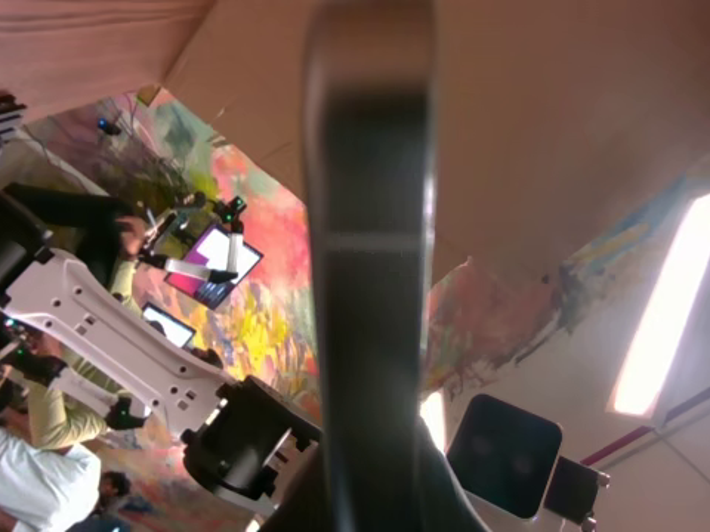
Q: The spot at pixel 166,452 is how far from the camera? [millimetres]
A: 3324 millimetres.
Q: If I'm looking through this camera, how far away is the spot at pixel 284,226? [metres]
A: 2.647 metres.
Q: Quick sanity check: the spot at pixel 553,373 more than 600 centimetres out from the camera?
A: Nope.
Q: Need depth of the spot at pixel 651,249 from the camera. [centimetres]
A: 257.4 centimetres.
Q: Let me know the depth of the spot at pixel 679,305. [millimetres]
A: 1791 millimetres.
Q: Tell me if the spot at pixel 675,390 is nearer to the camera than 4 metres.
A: Yep.
